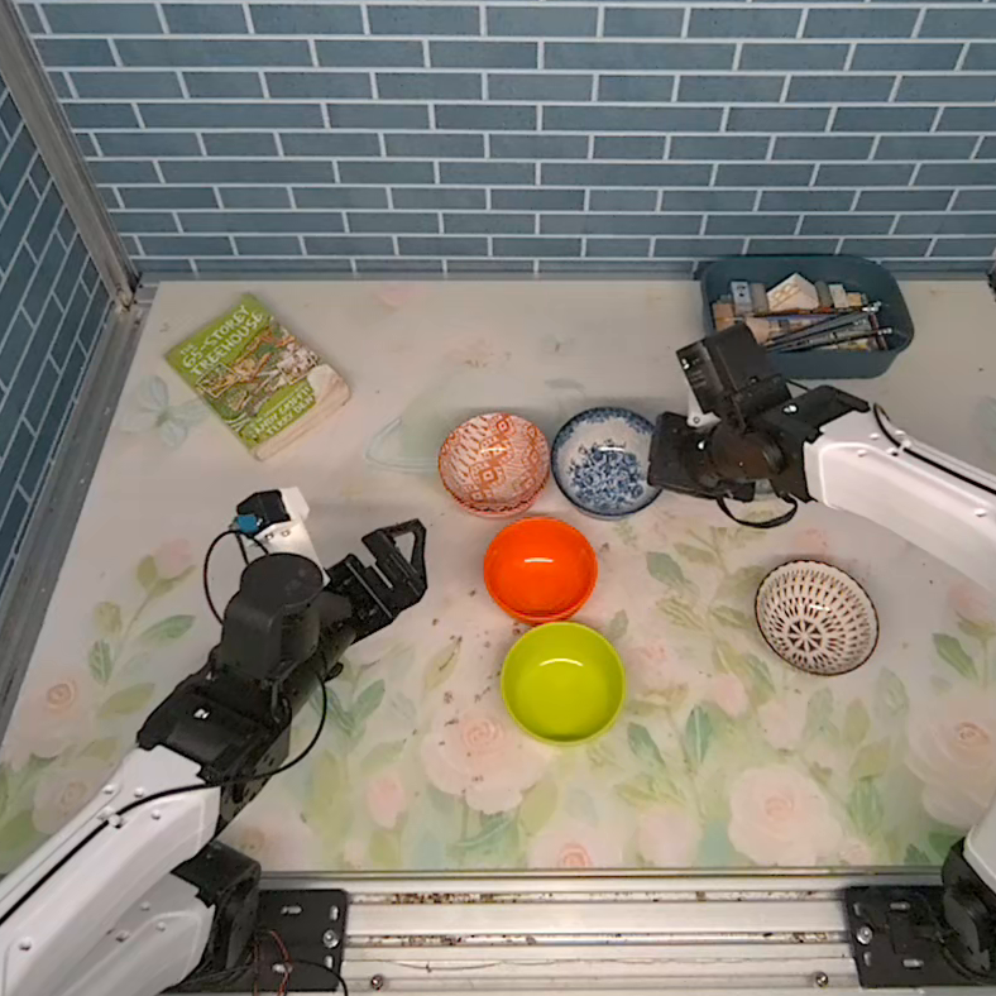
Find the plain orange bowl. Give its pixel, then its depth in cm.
(539, 570), 93.4 cm
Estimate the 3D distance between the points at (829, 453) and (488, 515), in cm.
41.1
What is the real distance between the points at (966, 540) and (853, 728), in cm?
40.4
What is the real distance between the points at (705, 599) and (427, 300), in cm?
52.1
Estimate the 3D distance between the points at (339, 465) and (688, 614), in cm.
41.5
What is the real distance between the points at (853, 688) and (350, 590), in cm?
49.4
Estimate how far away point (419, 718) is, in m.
0.871
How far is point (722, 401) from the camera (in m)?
0.748
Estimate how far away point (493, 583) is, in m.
0.915
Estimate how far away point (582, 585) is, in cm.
90.8
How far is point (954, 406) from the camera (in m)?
1.109
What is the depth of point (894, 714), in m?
0.877
